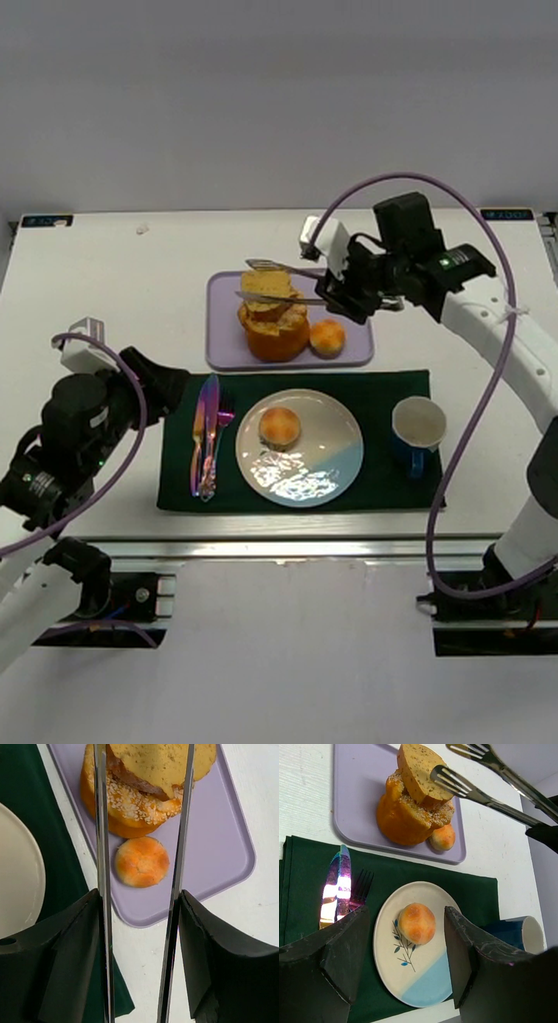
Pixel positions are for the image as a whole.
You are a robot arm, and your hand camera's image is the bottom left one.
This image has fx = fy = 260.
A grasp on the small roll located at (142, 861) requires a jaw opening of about 6.8cm.
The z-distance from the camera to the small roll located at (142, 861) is 31.6cm.
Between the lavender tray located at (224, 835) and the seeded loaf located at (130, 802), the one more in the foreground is the seeded loaf.
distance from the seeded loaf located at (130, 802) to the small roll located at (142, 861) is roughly 8.8cm
